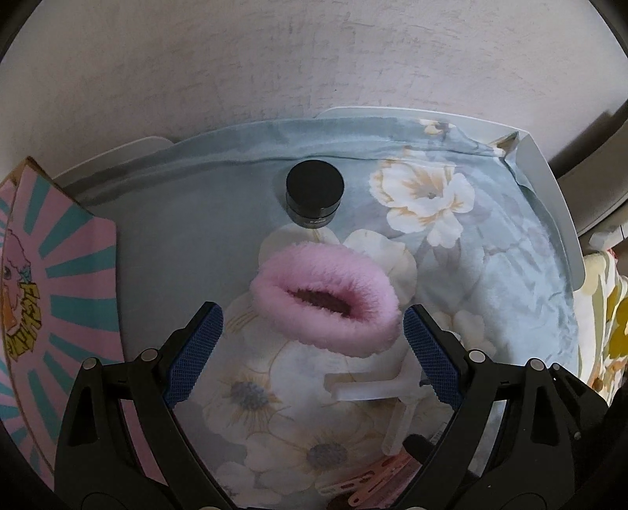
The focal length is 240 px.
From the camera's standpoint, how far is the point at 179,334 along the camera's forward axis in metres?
0.078

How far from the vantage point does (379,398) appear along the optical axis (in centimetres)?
11.7

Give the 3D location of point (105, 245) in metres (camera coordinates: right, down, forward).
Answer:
(-0.154, -0.005, 0.131)

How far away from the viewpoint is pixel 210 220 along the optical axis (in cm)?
14.8

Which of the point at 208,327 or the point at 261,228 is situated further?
the point at 261,228

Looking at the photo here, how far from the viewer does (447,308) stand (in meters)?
0.144

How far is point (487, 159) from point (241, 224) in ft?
0.848

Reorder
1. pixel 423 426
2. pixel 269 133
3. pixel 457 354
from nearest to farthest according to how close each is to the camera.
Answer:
pixel 457 354, pixel 423 426, pixel 269 133

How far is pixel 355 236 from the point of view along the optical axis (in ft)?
0.506

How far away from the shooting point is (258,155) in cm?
16.6

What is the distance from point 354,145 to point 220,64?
0.117 m

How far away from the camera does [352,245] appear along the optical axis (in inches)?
5.98

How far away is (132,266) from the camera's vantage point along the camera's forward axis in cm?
13.1

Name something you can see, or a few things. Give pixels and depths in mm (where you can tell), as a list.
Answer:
- black jar (314, 194): 143 mm
- pink striped box (51, 298)
- fluffy pink scrunchie (326, 300): 131 mm

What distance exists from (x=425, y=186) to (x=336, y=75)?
10.9 cm

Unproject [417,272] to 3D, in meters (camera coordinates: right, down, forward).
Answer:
(0.070, 0.013, 0.151)

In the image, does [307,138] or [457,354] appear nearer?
[457,354]

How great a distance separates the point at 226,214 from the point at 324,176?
0.068 meters
